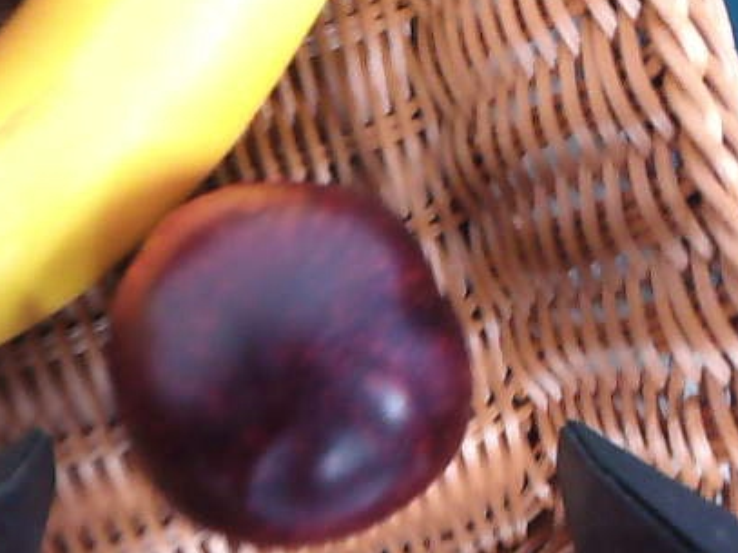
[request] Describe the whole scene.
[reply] A round, dark reddish-purple fruit rests on a brown woven wicker surface, with part of a yellow banana at the upper left. Two dark gripper fingers poke in at the lower left and lower right corners. The image is slightly blurry, and light reflects off the fruit's shiny skin.
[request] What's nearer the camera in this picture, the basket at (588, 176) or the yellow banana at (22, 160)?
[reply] the yellow banana
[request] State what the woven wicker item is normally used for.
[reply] Holding or carrying things
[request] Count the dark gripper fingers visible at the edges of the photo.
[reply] Two
